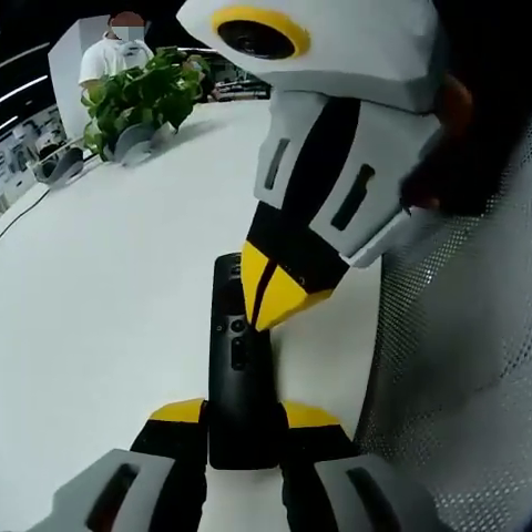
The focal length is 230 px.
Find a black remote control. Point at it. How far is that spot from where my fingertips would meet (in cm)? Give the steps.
Where the fingertips would meet: at (240, 374), depth: about 12.4 cm
Black remote control: at (245, 412), depth: about 10.3 cm
Ahead = object depth - fingertip depth = 10.3 - 12.4 = -2.1 cm
Right of the fingertips: about 0.3 cm
Down from the fingertips: about 1.3 cm
Straight-line distance = sqrt(ahead^2 + right^2 + down^2) = sqrt((-2.1)^2 + 0.3^2 + 1.3^2) = 2.5 cm
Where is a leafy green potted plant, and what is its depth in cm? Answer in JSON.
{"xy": [134, 102], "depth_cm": 38.2}
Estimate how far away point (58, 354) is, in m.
0.149
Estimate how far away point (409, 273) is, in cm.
15.0
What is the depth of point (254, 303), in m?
0.130
